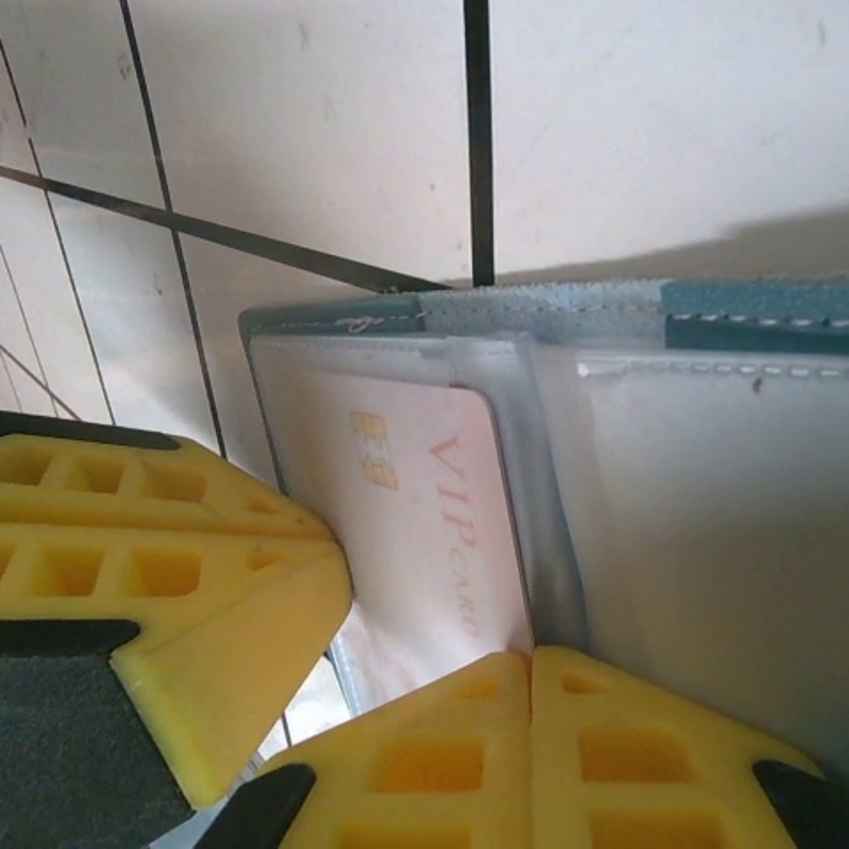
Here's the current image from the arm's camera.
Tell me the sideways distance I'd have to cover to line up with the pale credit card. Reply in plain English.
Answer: 1.9 centimeters left to line up with the pale credit card.
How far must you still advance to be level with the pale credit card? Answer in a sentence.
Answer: That'd be 2.0 centimeters.
